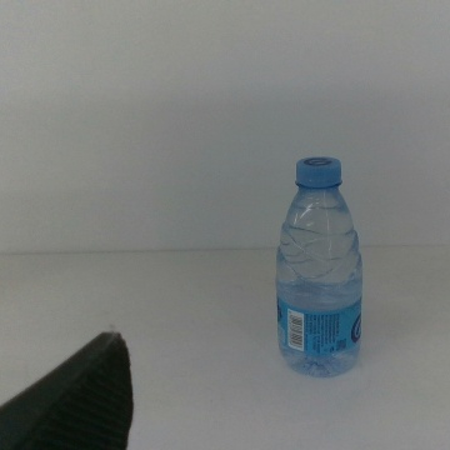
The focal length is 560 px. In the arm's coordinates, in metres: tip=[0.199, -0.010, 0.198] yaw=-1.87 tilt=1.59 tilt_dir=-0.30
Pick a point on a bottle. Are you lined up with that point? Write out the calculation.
Bottle: at (318, 270)
Where the gripper would land, going straight down: below the image
Gap right in the image ≈ 0.023 m
Gap up in the image ≈ 0.262 m
Image right, in the arm's axes = (cos(yaw), sin(yaw)) = (cos(-1.87), sin(-1.87)) = (-0.295, -0.956)
Image up, in the arm's axes = (-sin(yaw), cos(yaw)) = (0.956, -0.295)
Move = gap right · image right + gap up · image up = 0.023 · (-0.295, -0.956) + 0.262 · (0.956, -0.295) = (0.244, -0.099) m
New position = tip + move = (0.199, -0.010) + (0.244, -0.099) = (0.443, -0.109) m
Distance to move = √(0.244² + (-0.099)²) = 0.263 m
Lined up (within 0.02 m)? 0.263 ≥ 0.02, so no
